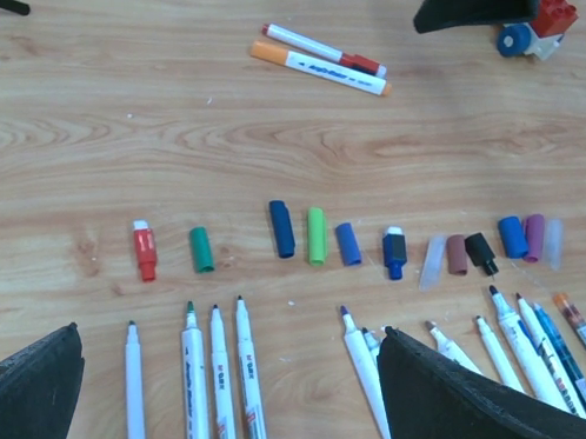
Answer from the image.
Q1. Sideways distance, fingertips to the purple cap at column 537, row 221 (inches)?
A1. 9.6 in to the right.

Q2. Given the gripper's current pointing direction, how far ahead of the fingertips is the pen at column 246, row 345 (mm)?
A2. The pen at column 246, row 345 is 91 mm ahead.

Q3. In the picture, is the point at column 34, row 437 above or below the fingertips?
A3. In the picture, the point at column 34, row 437 is below the fingertips.

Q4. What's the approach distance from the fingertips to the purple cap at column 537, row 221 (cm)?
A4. Close to 21.3 cm.

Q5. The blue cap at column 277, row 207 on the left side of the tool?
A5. No.

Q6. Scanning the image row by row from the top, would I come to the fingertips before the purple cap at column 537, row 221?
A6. No.

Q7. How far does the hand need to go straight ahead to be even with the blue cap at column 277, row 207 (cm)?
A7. 18.9 cm from the fingertips.

